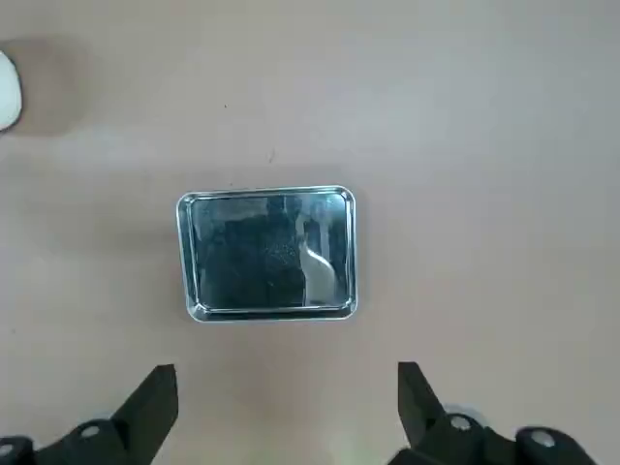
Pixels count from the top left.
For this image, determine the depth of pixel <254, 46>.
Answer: Somewhere near 53.1 cm.
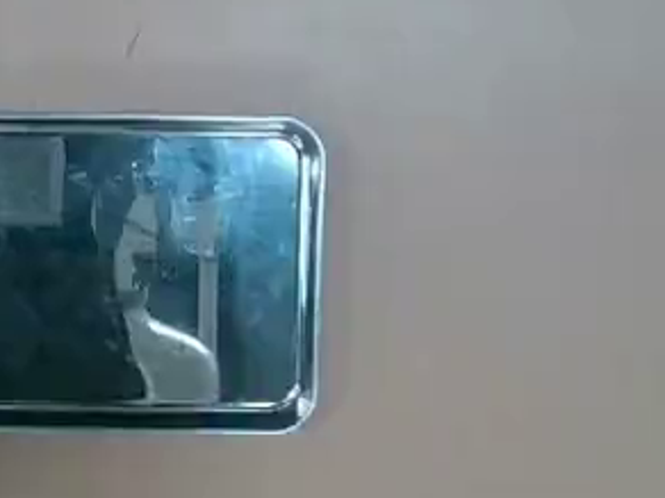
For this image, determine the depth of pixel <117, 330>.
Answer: Somewhere near 56.1 cm.
